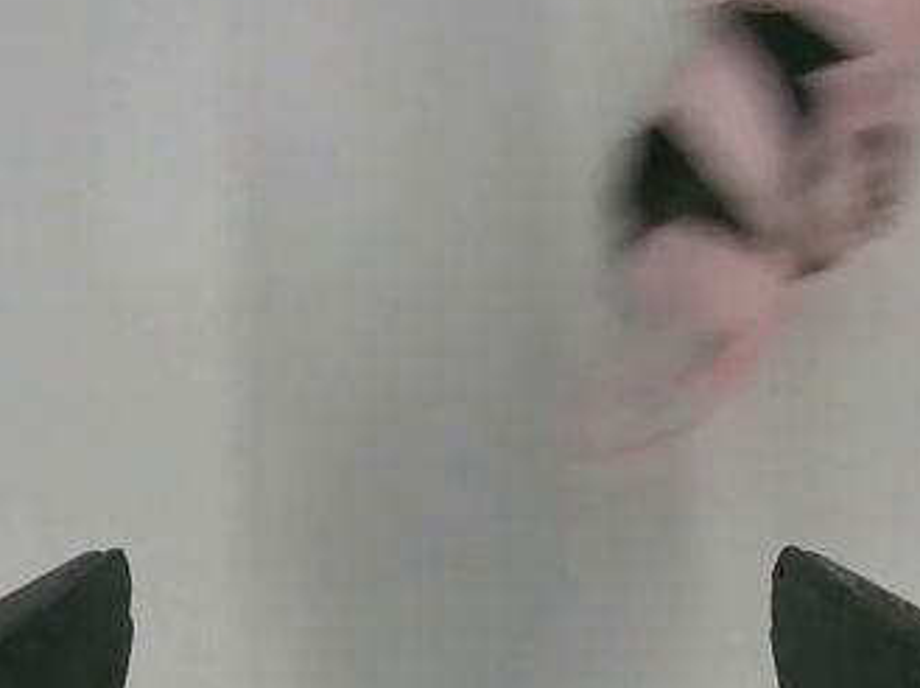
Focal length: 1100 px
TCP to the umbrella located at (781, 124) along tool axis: 8.5 inches
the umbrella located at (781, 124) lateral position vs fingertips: Right by 4.0 inches
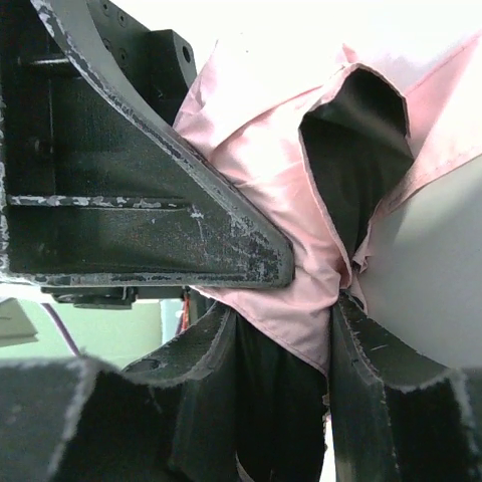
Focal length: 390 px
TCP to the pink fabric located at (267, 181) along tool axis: 0.2 inches
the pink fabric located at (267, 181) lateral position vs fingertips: Left by 0.2 inches
